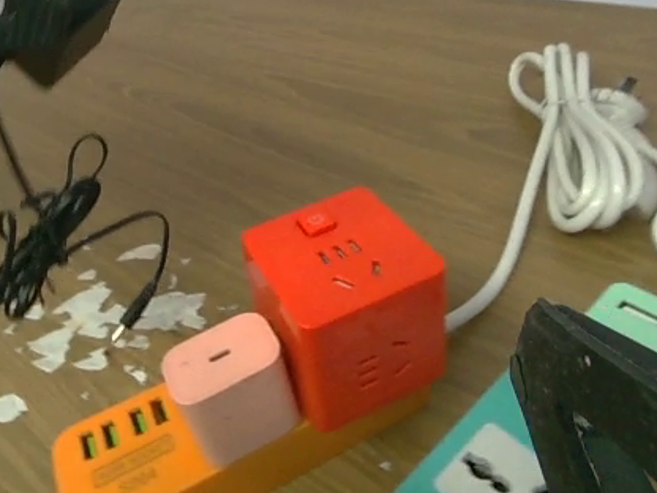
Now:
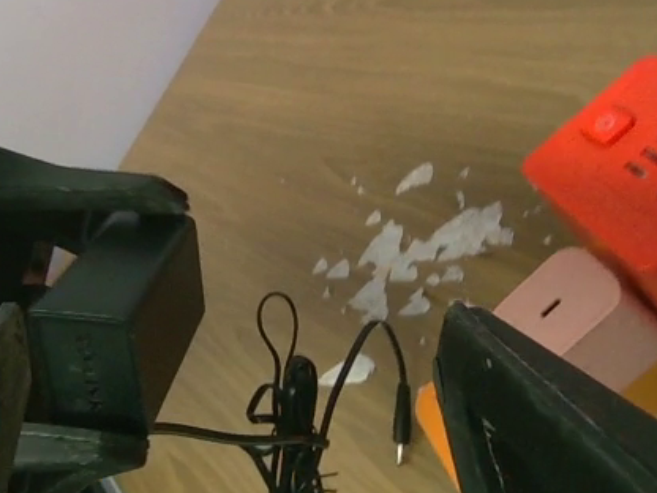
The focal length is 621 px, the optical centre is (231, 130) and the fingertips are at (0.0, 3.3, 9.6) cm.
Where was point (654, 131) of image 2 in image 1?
[346, 236]
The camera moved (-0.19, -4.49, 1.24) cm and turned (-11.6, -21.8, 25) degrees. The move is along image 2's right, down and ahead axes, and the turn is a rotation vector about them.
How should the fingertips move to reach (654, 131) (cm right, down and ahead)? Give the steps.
Same point in image 1: (346, 236)
Lens distortion: small
Corrected for the turn = (346, 236) rotated by (11.6, 21.8, -25) degrees = (627, -6)
Shift in y = -6 − 131 = -137 px
Pixels from centre = -6 − 130 = -136 px
Depth = (focal length × move down − pixels from centre × move ahead) ÷ shift = (621 × (-4.49) − (-136) × 1.24) ÷ (-137) = (-2788.29 − (-168.64)) ÷ (-137) = -2619.65 ÷ (-137) = 19.1 cm
Right of the camera ≈ 13.2 cm
Down from the camera ≈ 0.0 cm
From the fingertips = (right, down, depth) − fingertips = (13.2, 0.0, 19.1) − (0.0, 3.3, 9.6) = (13.2, -3.3, 9.5) cm
Between the fingers? no
